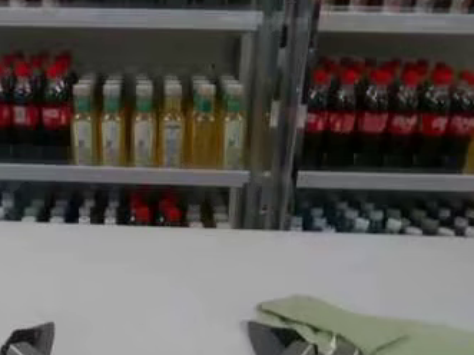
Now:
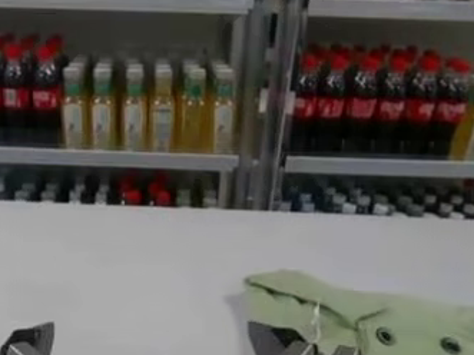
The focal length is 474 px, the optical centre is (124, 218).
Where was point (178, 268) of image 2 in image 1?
[190, 292]
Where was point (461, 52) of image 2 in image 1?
[473, 64]
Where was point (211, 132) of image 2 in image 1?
[221, 148]
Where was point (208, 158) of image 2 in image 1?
[218, 173]
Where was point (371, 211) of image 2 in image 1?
[385, 226]
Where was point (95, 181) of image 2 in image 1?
[104, 197]
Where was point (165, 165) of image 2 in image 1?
[175, 181]
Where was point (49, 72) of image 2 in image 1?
[58, 89]
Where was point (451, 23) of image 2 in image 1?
[463, 36]
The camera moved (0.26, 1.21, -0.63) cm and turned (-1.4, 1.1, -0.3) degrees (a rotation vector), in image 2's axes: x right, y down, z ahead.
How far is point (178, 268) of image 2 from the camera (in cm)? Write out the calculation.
Match in image 1: (190, 292)
Lens distortion: small
With the camera's turn undone = (190, 292) rotated by (1.4, -1.1, 0.3) degrees = (180, 280)
Disparity in y = 280 - 268 = 12 px
Pixels from centre = 280 - 218 = 62 px
Depth = (focal length × move down - pixels from centre × move ahead) / disparity = (474 × 1.21 - 62 × (-0.63)) / 12 = (573.54 - (-39.06)) / 12 = 612.6 / 12 = 51.1 cm
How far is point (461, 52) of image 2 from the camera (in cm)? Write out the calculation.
Match in image 1: (473, 64)
Lens distortion: too large to triangulate
Estimated depth ≈ 138.1 cm
